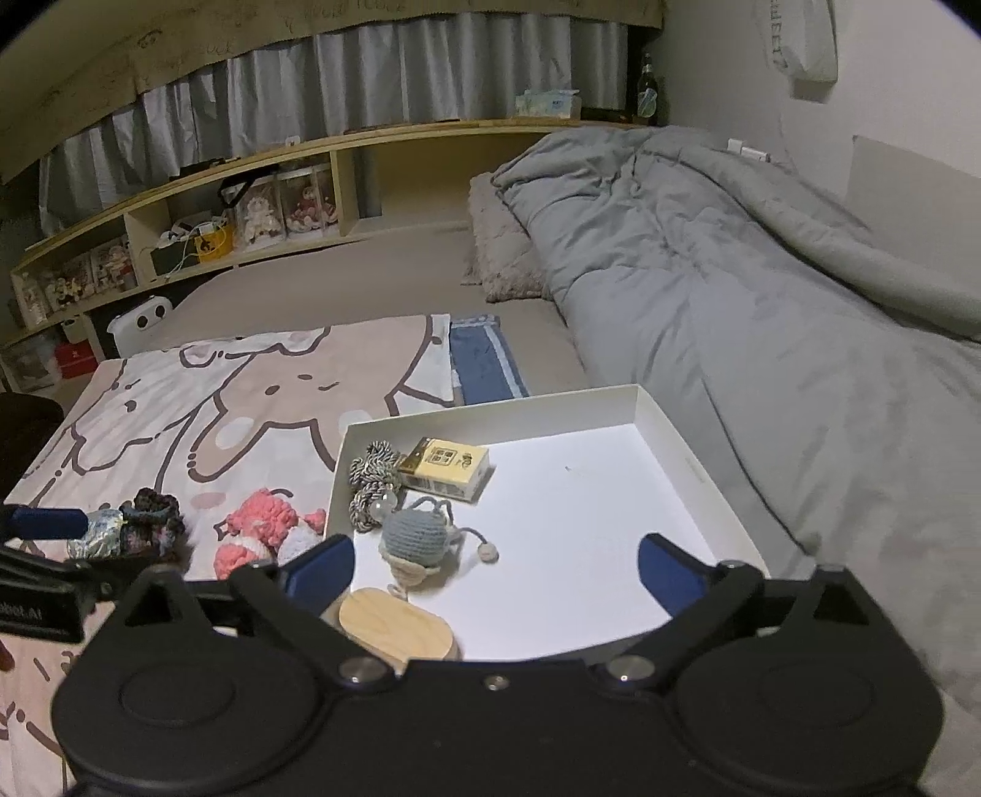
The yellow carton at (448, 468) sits 417 millimeters from the camera.
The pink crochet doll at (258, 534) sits 347 millimeters from the camera.
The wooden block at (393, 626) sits 292 millimeters from the camera.
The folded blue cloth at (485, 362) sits 608 millimeters from the camera.
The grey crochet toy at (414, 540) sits 327 millimeters from the camera.
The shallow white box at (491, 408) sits 462 millimeters from the camera.
